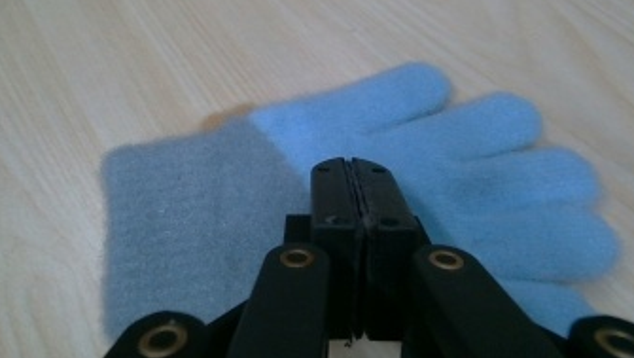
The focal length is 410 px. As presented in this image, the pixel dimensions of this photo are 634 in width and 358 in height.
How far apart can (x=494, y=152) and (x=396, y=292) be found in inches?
1.96

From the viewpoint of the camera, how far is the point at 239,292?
10.9cm

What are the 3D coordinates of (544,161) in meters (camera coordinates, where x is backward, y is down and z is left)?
(-0.122, -0.005, -0.067)

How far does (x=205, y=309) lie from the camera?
0.364ft

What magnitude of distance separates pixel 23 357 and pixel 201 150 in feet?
0.252

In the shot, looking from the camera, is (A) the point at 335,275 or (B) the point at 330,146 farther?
(B) the point at 330,146

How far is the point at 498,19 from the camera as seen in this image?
142 millimetres

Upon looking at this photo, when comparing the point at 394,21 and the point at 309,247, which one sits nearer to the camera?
the point at 309,247

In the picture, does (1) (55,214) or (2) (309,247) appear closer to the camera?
(2) (309,247)

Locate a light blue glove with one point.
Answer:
[475,169]

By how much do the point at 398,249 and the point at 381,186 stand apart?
0.060 feet

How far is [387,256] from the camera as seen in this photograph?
74mm

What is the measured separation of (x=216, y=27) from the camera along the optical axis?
15.0cm

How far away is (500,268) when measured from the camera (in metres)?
0.093

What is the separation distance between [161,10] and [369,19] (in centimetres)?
8.0

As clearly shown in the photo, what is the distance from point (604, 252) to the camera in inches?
4.45

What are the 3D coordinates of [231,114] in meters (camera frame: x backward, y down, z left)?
(-0.137, -0.022, 0.029)

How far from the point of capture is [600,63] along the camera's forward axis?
0.437 ft
